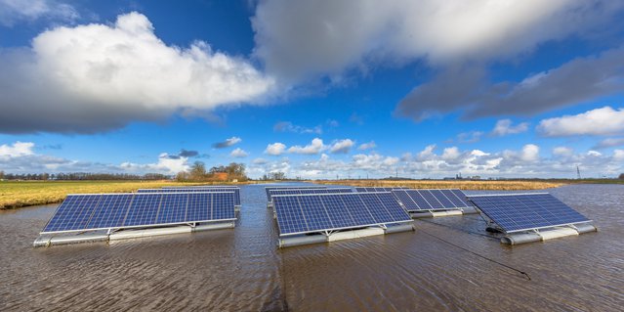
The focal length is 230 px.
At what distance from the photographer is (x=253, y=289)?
874 cm

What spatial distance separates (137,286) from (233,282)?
3.78m

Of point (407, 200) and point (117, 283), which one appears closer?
point (117, 283)

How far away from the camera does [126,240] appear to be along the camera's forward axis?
602 inches

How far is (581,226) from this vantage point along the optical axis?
1781 centimetres

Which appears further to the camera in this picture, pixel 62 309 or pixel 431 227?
pixel 431 227

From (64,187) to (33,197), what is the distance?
3466 cm

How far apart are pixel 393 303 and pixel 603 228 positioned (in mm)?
23669

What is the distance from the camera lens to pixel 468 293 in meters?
8.40

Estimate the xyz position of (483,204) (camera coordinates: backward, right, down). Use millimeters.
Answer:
(-16812, 12681, 3602)

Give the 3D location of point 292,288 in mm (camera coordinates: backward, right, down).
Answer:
(-8883, -761, 5139)

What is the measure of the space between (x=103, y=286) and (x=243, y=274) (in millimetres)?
5420

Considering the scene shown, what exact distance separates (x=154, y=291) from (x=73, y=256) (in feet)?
25.7

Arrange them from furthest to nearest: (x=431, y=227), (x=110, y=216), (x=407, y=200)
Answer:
(x=407, y=200) > (x=431, y=227) > (x=110, y=216)

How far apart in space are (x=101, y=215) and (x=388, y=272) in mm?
18400

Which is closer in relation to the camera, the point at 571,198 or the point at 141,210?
the point at 141,210

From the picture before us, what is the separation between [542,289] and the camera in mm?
8711

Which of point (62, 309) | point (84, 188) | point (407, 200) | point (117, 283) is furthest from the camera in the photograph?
point (84, 188)

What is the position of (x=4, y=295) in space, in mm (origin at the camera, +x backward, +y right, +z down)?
(-8391, -11327, 5142)

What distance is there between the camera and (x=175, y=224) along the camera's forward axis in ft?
55.5

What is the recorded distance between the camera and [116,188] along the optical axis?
59.2 metres

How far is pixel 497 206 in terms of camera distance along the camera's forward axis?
1711 cm

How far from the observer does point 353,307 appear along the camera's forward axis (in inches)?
295
